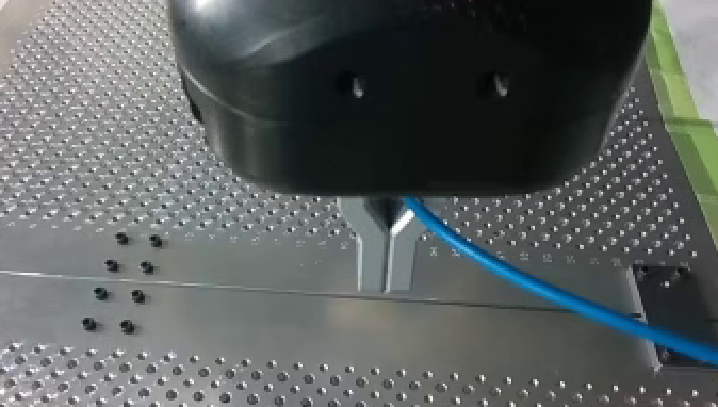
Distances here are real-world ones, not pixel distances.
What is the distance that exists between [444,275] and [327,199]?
13.7 centimetres

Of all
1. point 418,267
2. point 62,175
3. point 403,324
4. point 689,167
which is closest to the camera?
point 403,324

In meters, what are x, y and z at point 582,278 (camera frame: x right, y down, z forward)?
(0.193, 0.065, 0.563)

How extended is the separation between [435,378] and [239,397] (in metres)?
0.148

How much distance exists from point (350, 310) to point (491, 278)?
12.6 centimetres

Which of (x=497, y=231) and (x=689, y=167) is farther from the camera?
(x=689, y=167)

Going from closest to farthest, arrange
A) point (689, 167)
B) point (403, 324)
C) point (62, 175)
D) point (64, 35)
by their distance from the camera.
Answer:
point (403, 324)
point (62, 175)
point (689, 167)
point (64, 35)

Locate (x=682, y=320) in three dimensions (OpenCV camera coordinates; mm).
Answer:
(263, 96, 533)

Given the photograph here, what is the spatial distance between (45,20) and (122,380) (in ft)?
1.745

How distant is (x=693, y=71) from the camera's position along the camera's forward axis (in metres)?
0.792

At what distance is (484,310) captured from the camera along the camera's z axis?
53.4cm

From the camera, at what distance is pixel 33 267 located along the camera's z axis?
0.541m

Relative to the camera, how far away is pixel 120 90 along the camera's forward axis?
71.5 centimetres

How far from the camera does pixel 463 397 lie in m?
0.477

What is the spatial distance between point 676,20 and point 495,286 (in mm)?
532

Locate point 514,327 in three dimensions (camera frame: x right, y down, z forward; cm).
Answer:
(12.6, 10.0, 52.4)

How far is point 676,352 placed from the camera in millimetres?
512

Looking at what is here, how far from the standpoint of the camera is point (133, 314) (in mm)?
514

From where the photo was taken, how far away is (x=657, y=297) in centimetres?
54.8

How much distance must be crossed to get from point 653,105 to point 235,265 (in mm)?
495

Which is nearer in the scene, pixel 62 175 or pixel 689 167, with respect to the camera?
pixel 62 175

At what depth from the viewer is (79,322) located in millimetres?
505

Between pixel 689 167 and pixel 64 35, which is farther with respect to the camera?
pixel 64 35
